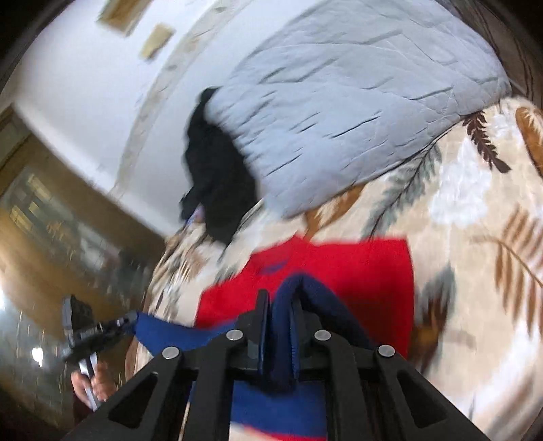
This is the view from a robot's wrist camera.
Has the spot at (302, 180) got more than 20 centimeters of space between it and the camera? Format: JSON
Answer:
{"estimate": true}
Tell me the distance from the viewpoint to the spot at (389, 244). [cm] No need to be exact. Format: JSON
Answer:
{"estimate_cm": 21}
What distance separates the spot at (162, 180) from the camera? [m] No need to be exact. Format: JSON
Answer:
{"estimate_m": 1.02}
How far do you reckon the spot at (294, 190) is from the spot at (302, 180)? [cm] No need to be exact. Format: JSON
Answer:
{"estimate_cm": 2}
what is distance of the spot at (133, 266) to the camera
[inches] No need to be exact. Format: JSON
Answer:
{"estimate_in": 44}
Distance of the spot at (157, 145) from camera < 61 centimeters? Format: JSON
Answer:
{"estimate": false}
